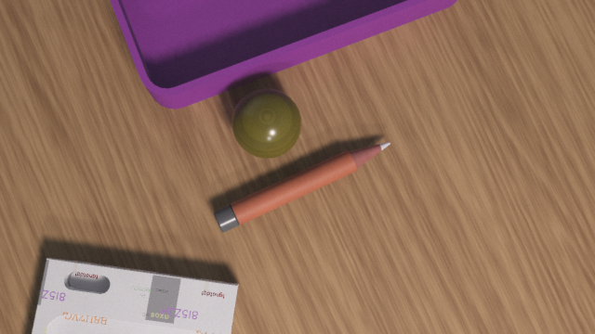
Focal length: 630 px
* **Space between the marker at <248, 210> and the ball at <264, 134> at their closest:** 0.6 inches
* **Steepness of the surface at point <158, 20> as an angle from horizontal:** 0 deg
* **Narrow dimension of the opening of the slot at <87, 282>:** 0.4 inches
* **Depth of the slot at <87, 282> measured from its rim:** 0.4 inches
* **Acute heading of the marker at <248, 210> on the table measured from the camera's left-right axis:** 25 deg
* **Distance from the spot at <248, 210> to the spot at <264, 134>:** 2.0 inches
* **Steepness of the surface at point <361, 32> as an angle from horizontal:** 90 deg
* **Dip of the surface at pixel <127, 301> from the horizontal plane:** 0 deg
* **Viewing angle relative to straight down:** 9 deg
